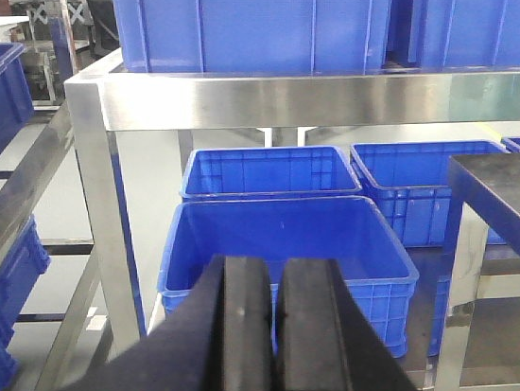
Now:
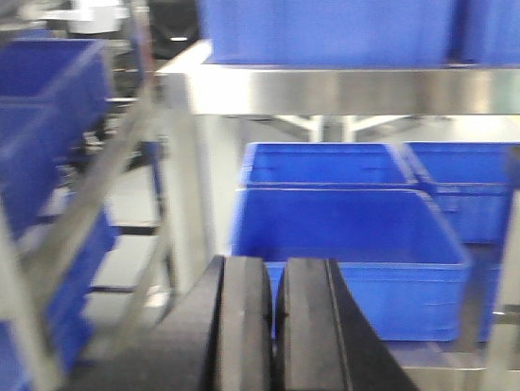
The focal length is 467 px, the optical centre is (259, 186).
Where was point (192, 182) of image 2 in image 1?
[114, 204]
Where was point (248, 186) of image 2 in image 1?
[189, 200]
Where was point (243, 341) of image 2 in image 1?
moved
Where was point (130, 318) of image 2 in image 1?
[61, 348]
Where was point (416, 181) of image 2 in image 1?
[363, 186]
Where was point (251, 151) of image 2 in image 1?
[191, 159]
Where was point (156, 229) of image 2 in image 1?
[92, 247]
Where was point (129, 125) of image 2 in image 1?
[49, 138]
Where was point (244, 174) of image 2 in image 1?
[185, 186]
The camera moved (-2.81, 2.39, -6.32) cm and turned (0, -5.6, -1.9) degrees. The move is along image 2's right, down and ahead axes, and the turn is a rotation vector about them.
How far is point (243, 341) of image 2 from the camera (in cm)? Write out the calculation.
Same point in image 1: it moved, so can't triangulate
Depth ≈ 8.5 cm
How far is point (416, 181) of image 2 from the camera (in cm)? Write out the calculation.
Same point in image 1: (363, 186)
Lens distortion: small
With the camera's turn undone = (363, 186) rotated by (0, 5.6, 1.9) degrees = (412, 190)
Shift in y = 190 − 181 = 9 px, too small to triangulate
Depth ≈ 116.7 cm
